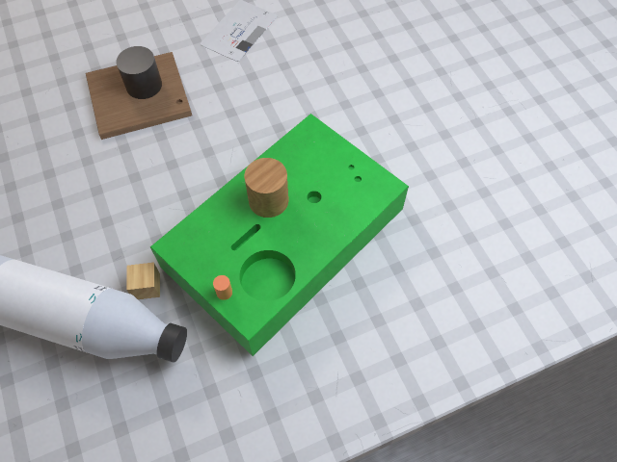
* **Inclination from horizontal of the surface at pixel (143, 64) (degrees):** 1 deg
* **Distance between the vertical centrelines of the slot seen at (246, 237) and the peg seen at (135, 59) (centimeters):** 24 centimetres
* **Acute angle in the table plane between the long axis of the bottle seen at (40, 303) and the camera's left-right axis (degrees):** 17 deg
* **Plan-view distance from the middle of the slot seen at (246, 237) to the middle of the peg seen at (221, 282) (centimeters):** 6 centimetres
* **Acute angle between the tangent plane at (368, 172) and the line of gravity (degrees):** 90 deg
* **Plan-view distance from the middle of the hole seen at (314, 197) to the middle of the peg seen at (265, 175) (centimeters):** 4 centimetres
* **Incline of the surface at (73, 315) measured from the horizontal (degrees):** 18 deg
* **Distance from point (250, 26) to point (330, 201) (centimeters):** 28 centimetres
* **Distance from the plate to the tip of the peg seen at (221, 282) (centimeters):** 2 centimetres
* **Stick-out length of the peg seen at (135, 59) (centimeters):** 4 centimetres
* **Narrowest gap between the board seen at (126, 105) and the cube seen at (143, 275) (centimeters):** 17 centimetres
